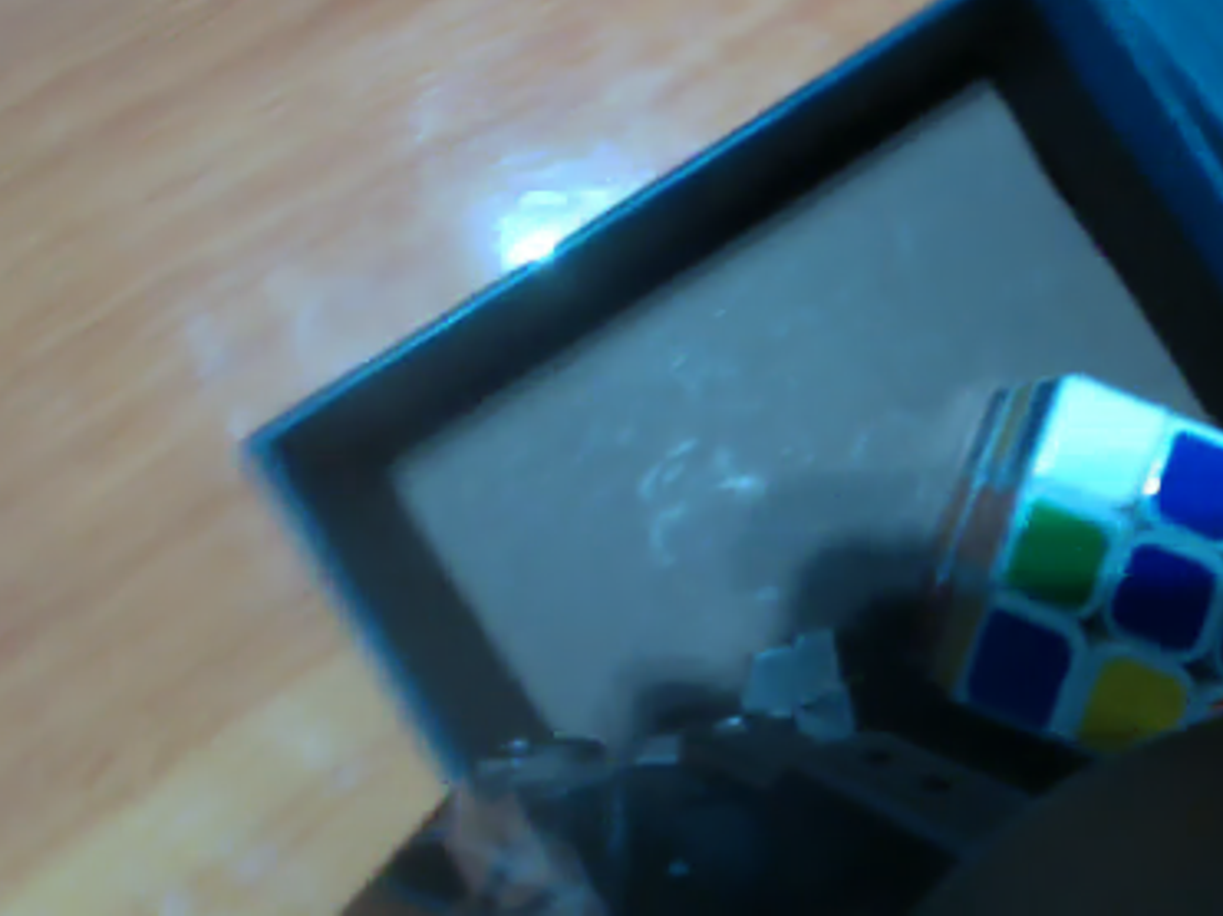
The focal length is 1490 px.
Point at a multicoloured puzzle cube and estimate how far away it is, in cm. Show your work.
Position in the image: (1148, 538)
Opposite edges: (1075, 740), (1200, 425)
Apparent span = sqrt((1200 - 1075)**2 + (740 - 425)**2) = 339 px
True span ~ 5.4 cm
Distance from the camera = focal length * true span / apparent span = 1490 * 5.4 / 339 = 23.7 cm
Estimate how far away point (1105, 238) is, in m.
0.291
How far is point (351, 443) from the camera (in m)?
0.253
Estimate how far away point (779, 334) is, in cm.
29.3
